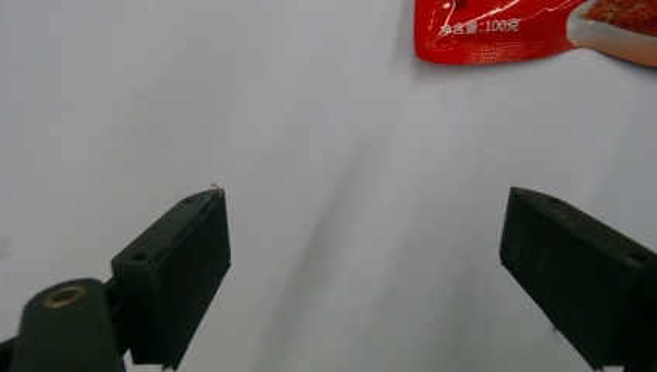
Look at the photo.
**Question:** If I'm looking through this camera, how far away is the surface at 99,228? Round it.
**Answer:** 0.19 meters

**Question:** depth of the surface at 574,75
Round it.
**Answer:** 0.17 meters

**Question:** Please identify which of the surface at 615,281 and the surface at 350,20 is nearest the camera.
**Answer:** the surface at 615,281

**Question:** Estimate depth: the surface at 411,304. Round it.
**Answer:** 0.17 meters

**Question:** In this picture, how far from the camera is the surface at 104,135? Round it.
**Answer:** 0.20 meters

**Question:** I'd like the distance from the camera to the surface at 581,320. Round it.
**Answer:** 0.07 meters

